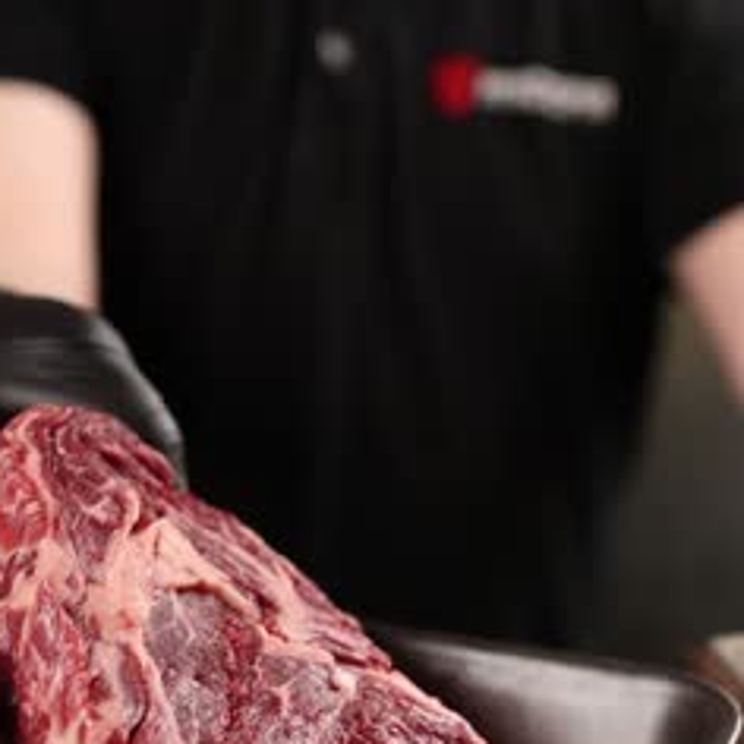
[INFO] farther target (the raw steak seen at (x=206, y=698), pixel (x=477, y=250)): pixel (x=477, y=250)
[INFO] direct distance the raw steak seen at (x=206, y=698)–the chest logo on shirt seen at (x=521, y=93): 0.5 m
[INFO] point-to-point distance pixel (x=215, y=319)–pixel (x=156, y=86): 0.1 m
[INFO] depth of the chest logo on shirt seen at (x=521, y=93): 1.2 m
